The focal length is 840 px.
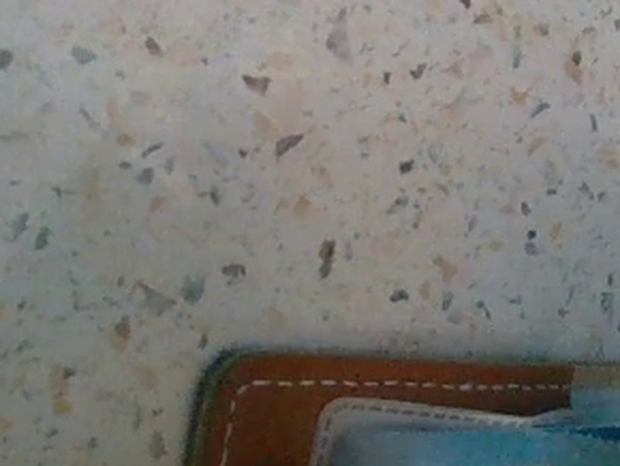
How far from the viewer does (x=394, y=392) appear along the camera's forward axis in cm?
9.7

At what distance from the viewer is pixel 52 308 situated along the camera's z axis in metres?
0.077

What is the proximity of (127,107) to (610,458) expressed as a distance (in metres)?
0.082

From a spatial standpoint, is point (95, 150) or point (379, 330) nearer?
point (95, 150)

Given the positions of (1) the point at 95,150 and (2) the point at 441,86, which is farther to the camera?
(2) the point at 441,86

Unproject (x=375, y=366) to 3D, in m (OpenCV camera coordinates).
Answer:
(0.007, 0.015, 0.096)

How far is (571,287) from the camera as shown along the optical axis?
0.123 metres

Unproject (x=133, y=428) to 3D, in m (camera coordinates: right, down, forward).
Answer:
(-0.018, 0.020, 0.084)

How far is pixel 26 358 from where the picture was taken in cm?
7.6

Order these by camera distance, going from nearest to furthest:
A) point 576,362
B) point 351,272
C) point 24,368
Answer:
point 24,368
point 351,272
point 576,362

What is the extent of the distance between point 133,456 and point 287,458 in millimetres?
17

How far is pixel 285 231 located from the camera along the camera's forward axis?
9.1 cm

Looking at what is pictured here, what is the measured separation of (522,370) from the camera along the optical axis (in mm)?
113

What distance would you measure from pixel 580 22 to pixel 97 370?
0.259 feet

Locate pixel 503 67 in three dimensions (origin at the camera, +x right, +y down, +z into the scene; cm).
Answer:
(2.5, -2.1, 10.7)

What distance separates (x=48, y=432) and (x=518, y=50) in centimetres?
7.3

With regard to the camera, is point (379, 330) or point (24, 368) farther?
point (379, 330)

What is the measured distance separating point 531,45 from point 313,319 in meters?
0.047

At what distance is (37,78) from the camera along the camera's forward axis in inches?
2.86

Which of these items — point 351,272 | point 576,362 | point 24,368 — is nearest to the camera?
point 24,368

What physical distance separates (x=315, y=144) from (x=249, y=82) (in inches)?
0.43

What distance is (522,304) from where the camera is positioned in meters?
0.117

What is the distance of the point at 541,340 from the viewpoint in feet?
0.397
